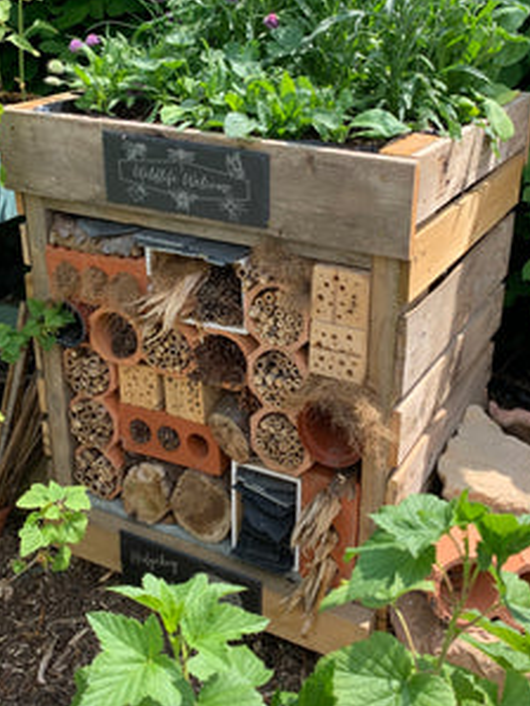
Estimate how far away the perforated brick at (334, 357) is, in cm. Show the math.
Edge pixels: (338, 325), (338, 380)
Actual size ≈ 11.8 cm
Size in the image = 380 - 325 = 55 px
Focal length ≈ 870 px
Distance from the camera = focal length * actual size / size in the image = 870 * 11.8 / 55 = 186.7 cm
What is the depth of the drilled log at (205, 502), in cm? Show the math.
Edge pixels: (201, 472), (201, 541)
Actual size ≈ 16.9 cm
Size in the image = 541 - 472 = 69 px
Distance from the camera = focal length * actual size / size in the image = 870 * 16.9 / 69 = 213.1 cm
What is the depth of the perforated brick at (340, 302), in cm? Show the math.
Edge pixels: (340, 266), (340, 326)
Actual size ≈ 12.4 cm
Size in the image = 326 - 266 = 60 px
Distance from the camera = focal length * actual size / size in the image = 870 * 12.4 / 60 = 179.8 cm
